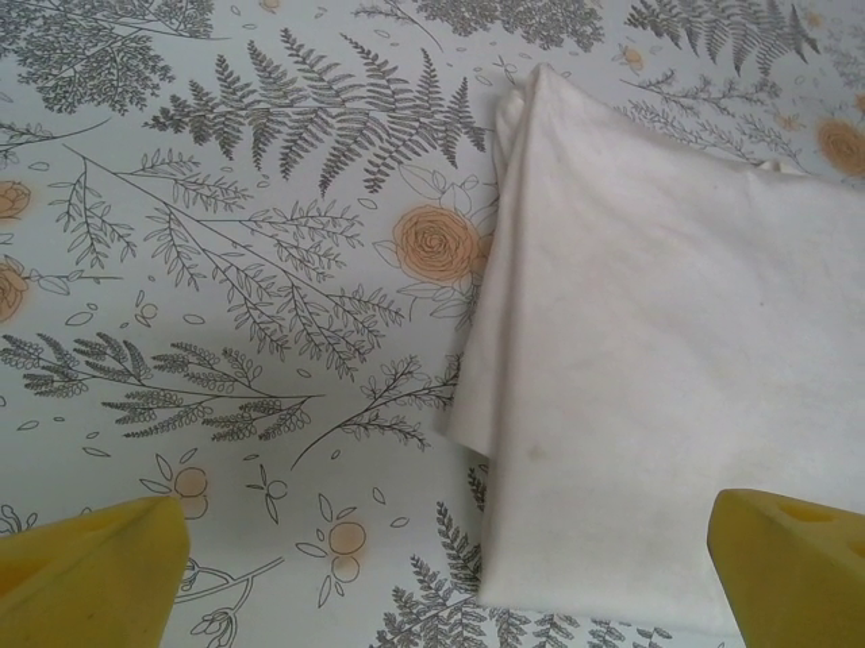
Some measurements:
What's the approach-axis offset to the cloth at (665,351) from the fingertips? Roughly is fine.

6 inches

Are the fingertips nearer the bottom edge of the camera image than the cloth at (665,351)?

yes

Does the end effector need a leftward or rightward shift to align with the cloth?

right

